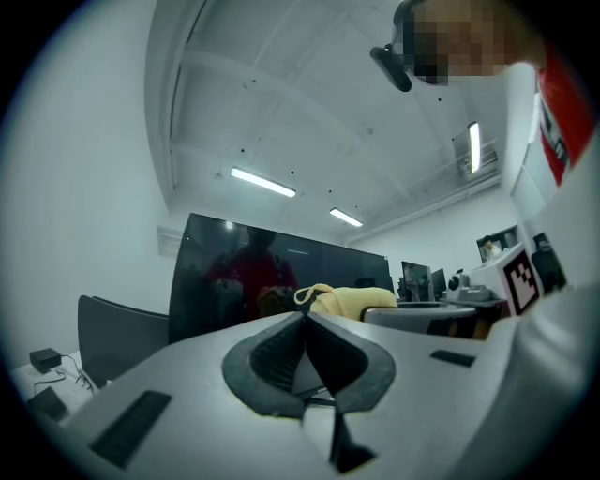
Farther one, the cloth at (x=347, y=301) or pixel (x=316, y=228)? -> Pixel (x=316, y=228) is deeper.
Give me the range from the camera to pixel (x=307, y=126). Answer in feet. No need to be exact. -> The camera is 6 feet from pixel (x=307, y=126).
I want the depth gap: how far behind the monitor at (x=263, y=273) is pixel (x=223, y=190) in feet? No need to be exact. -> By about 9 feet.
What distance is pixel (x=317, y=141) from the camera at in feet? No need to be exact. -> The depth is 7 feet.
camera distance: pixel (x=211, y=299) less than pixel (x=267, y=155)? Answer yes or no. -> yes
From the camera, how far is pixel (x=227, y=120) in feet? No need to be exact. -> It's roughly 6 feet from the lens.
